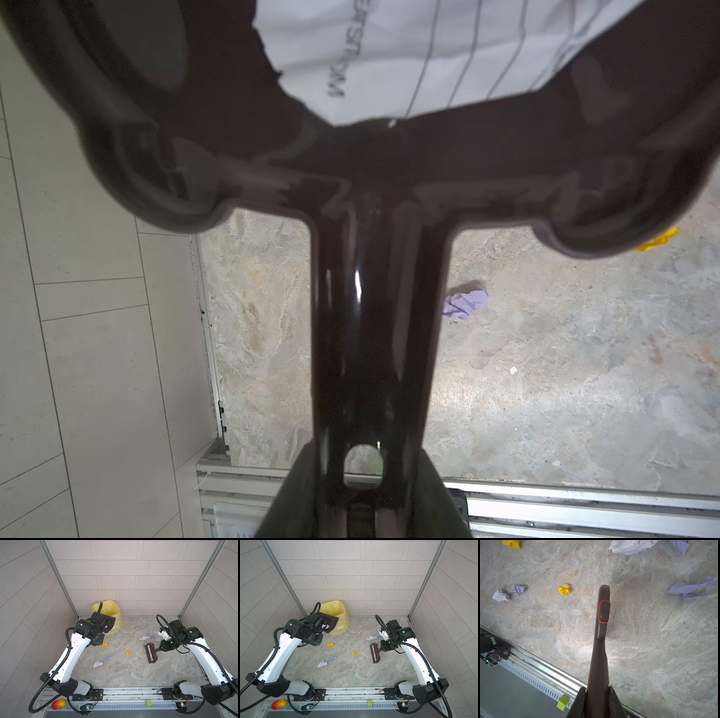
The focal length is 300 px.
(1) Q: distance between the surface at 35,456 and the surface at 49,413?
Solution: Roughly 38 mm.
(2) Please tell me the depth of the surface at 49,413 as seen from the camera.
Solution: Roughly 307 mm.
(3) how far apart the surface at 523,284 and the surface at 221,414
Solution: Roughly 464 mm.
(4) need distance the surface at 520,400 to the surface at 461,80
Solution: Roughly 378 mm.
